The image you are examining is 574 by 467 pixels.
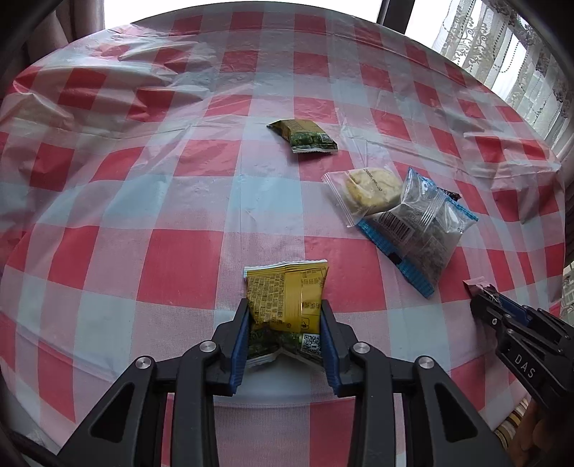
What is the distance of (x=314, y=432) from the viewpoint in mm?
95

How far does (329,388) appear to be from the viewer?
0.11 meters

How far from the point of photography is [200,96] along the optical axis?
9.46 inches

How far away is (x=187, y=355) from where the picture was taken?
0.221 ft

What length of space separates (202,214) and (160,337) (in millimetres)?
92

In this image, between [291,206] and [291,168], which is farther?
[291,168]

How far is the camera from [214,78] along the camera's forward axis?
24.7cm

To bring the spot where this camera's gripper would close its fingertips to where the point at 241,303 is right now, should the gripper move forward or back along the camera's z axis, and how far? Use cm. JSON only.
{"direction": "back", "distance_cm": 2.3}

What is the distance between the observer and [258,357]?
4.05 inches

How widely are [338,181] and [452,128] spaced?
0.32 metres

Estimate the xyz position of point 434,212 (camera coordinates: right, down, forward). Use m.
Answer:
(0.113, -0.026, 0.136)

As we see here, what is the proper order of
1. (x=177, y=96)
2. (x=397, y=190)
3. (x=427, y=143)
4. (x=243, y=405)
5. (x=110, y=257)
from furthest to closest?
(x=427, y=143)
(x=177, y=96)
(x=397, y=190)
(x=110, y=257)
(x=243, y=405)

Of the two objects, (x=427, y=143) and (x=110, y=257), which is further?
(x=427, y=143)

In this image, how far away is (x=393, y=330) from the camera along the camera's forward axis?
0.424 feet

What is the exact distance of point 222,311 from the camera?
0.412 ft

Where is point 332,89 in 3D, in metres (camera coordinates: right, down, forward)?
(0.073, -0.232, 0.258)

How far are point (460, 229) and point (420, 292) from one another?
58 mm

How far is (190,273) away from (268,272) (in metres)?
0.05

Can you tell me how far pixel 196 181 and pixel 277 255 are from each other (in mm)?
96

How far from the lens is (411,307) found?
13.8 cm

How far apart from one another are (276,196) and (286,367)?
0.403ft

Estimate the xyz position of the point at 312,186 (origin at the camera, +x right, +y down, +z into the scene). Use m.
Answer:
(0.025, -0.052, 0.181)

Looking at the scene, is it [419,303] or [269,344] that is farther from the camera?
[419,303]

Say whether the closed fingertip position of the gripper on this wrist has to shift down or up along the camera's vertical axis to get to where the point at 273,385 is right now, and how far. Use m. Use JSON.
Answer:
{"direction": "down", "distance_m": 0.043}

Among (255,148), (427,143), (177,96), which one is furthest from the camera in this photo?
(427,143)

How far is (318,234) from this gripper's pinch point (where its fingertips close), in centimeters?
5.9

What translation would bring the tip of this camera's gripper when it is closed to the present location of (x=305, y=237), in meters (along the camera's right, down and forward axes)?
(0.016, -0.042, 0.026)
